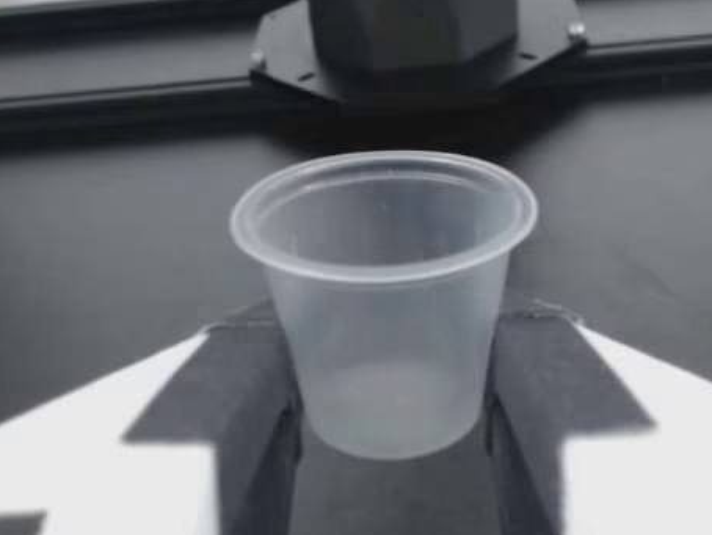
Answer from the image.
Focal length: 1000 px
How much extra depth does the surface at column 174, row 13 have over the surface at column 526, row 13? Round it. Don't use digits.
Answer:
thirteen centimetres
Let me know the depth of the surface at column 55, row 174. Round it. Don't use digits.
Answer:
fifty-five centimetres
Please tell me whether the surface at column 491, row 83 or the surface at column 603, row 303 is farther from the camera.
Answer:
the surface at column 491, row 83
